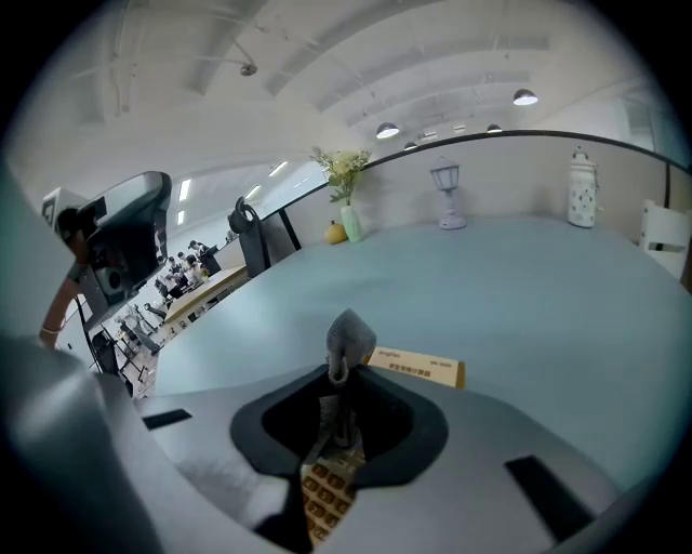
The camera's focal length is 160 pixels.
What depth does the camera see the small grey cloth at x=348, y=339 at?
10.2 cm.
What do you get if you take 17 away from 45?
Taking 17 away from 45 leaves 28.
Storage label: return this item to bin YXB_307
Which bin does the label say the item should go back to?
Bin YXB_307
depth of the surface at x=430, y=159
40.2 cm.
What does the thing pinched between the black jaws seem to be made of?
It seems to be made of soft grey fabric.
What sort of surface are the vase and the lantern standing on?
They are standing on a smooth, pale blue-green tabletop.
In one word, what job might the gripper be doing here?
Wiping
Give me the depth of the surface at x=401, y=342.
15.9 cm.
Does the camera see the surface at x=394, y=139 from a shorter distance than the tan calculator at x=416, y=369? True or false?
False.
